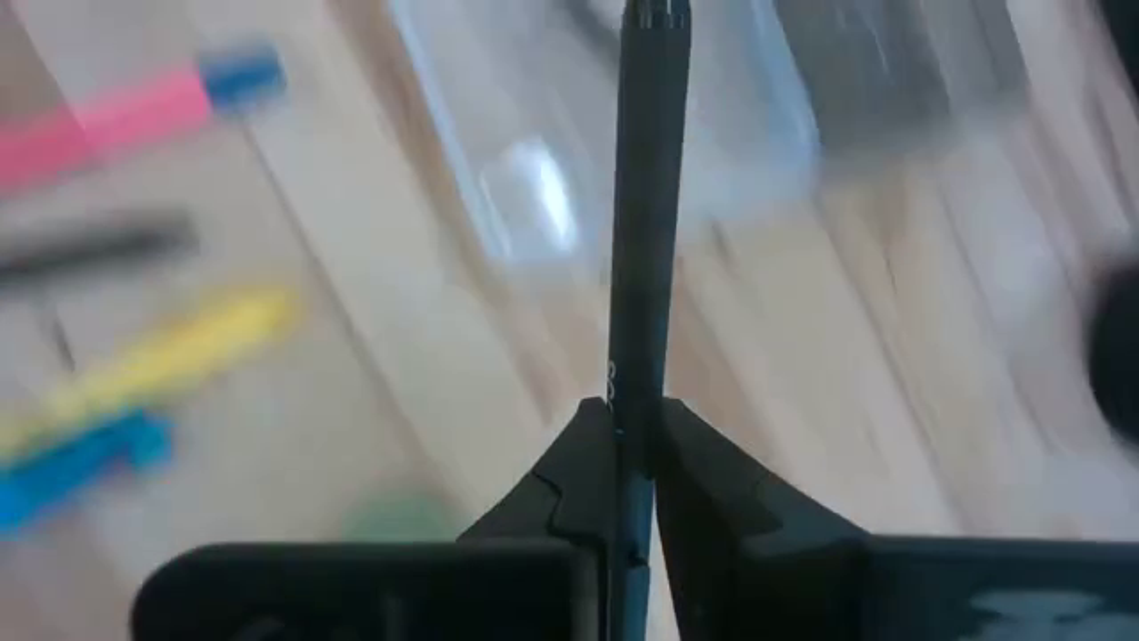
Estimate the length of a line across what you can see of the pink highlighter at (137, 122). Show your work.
True size ≈ 1.9 cm
Edges: (127, 89), (145, 145)
Size in pixels = √((145 - 127)² + (145 - 89)²) = 59 px
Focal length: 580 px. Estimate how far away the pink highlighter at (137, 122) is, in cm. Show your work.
Distance from the camera = focal length × true size / size in pixels = 580 × 1.9 / 59 = 18.7 cm
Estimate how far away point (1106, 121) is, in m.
0.329
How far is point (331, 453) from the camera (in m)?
0.194
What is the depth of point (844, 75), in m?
0.267
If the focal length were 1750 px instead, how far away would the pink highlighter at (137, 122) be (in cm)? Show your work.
Distance from the camera = focal length × true size / size in pixels = 1750 × 1.9 / 59 = 56.4 cm
